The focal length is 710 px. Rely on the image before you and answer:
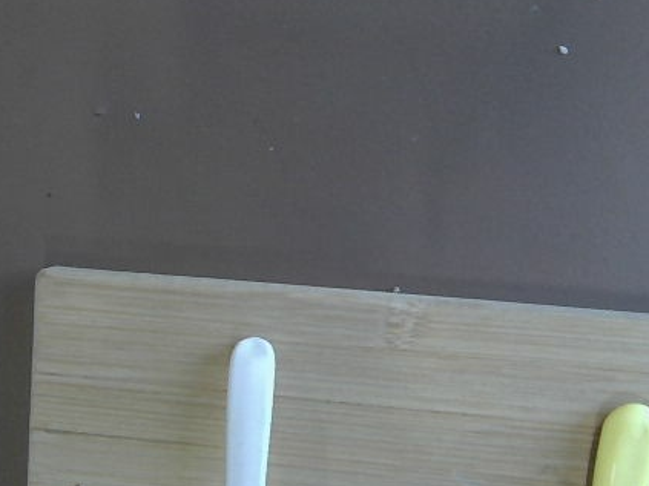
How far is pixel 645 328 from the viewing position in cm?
26.5

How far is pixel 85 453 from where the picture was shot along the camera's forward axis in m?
0.272

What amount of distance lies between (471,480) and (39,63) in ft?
0.770

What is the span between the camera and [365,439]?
269 millimetres

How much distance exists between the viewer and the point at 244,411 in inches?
10.01

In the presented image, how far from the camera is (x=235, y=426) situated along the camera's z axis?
0.833 ft

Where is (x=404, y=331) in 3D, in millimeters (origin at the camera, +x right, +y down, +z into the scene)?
(30, 33, 267)

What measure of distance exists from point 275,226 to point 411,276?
0.189ft

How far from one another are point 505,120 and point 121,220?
0.156 m

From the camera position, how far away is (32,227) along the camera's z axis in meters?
0.285

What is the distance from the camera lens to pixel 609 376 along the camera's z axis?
26.6cm

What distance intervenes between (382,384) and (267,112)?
11.4 centimetres

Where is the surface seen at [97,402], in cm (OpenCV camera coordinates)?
(-8.8, 6.2, 27.1)

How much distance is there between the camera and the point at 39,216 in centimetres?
28.4

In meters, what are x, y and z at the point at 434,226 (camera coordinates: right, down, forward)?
(0.043, -0.007, 0.280)

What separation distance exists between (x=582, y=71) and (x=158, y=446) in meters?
0.217

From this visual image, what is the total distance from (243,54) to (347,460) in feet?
0.533

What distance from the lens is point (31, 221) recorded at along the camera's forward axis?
284 millimetres
